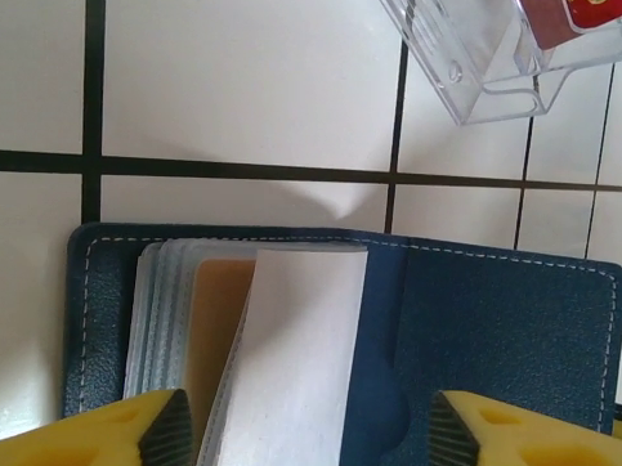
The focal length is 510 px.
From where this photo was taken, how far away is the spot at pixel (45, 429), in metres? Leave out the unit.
0.074
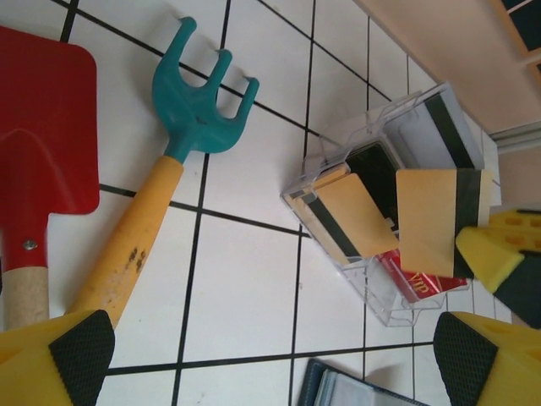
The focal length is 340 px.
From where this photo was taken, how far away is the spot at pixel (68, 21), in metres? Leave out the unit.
0.190
